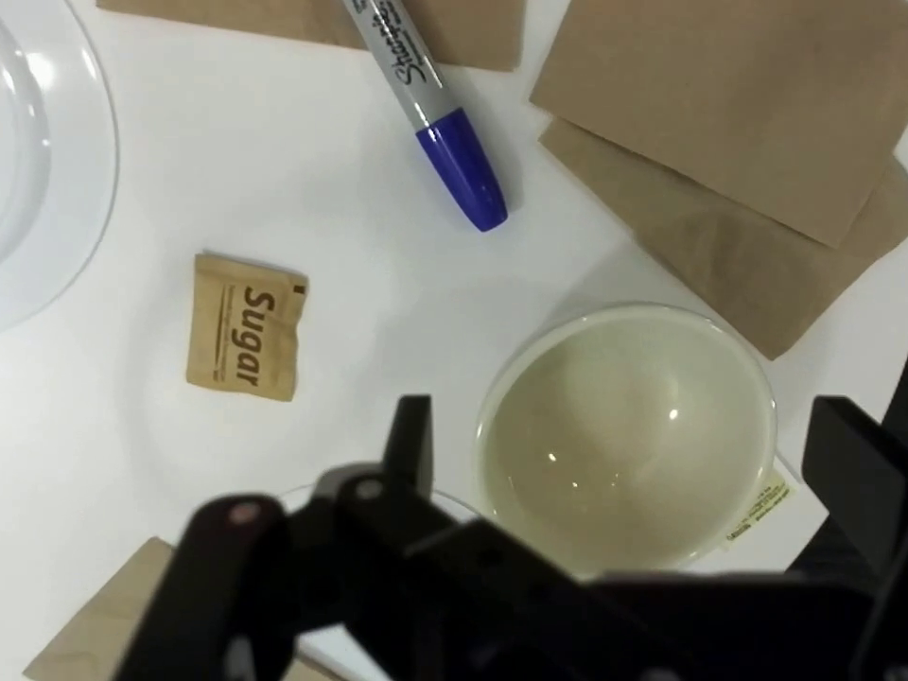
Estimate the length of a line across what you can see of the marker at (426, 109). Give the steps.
Actual size ≈ 2.0 cm
Opposite edges: (410, 118), (452, 95)
Apparent size = √((452 − 410)² + (118 − 95)²) = 48 px
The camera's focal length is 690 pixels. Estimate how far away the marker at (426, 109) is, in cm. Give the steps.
Depth = focal length × actual size / apparent size = 690 × 2.0 / 48 = 28.8 cm
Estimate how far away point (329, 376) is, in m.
0.333
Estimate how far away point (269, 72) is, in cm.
28.6
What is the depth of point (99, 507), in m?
0.343
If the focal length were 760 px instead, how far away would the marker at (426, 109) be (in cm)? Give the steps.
Depth = focal length × actual size / apparent size = 760 × 2.0 / 48 = 31.7 cm
